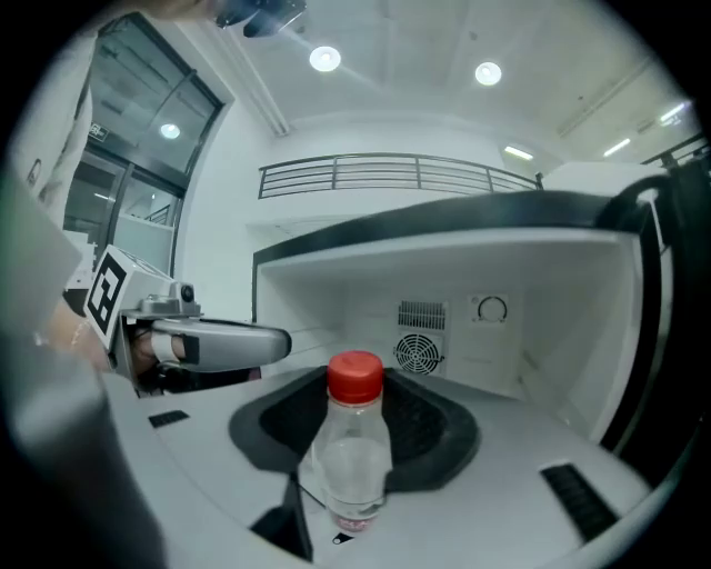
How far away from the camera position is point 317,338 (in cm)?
32.5

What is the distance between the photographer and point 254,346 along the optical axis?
4.12 inches

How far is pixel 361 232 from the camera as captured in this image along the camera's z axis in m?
0.119

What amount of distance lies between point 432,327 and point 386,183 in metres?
3.090

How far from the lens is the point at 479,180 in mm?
2538

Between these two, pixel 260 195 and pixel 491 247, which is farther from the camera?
pixel 260 195

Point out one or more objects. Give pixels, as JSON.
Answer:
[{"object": "red-capped bottle", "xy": [353, 450]}]

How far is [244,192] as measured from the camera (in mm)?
2519

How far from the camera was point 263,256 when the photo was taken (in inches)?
8.61

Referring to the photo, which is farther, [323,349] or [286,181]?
[286,181]

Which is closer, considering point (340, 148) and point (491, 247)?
point (491, 247)

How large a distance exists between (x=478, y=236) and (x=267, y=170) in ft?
13.621

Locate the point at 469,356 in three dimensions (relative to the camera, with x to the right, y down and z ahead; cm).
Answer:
(18.3, 11.7, 24.0)

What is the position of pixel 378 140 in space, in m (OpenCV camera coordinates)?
(0.360, -2.946, 2.719)

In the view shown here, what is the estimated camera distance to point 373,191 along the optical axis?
2.501 meters

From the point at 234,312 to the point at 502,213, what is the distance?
3411mm

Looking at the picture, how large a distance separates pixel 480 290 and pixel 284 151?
4.321 m

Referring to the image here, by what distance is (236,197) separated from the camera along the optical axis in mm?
2328
